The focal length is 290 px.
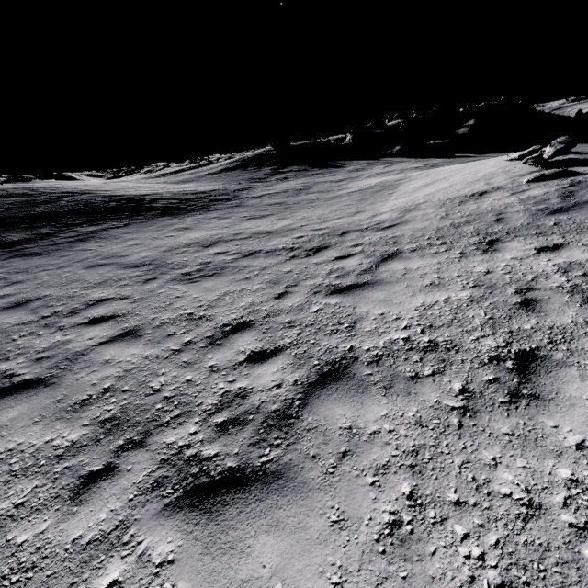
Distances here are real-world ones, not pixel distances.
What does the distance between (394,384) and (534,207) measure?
7224 mm

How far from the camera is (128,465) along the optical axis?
3.08m

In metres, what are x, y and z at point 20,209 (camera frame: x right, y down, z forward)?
(-15.75, -4.84, 16.94)

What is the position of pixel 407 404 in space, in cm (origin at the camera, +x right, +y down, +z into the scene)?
(122, 119, 315)

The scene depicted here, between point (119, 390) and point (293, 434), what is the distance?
8.82 ft

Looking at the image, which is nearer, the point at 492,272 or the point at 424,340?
the point at 424,340

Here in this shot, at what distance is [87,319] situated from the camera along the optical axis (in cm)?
635

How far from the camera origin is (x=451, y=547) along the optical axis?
204cm

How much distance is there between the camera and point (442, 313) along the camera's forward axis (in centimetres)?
446

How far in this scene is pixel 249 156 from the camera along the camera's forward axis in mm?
35906

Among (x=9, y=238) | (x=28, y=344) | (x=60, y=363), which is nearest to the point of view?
(x=60, y=363)

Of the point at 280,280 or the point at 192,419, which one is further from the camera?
the point at 280,280

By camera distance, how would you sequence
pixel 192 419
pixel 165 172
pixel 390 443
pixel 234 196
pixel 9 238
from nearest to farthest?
pixel 390 443
pixel 192 419
pixel 9 238
pixel 234 196
pixel 165 172

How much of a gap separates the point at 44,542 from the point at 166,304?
4494mm

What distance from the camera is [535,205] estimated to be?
7594 mm

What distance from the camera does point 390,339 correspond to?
416 centimetres

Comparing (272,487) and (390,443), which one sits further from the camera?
(390,443)

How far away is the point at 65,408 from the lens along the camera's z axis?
3.99 metres

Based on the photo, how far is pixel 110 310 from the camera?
21.8ft

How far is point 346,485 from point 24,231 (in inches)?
706

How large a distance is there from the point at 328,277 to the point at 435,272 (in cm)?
218

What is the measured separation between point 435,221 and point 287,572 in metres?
8.43

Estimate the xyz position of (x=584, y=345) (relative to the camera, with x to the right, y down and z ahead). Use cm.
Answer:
(336, 60, 339)
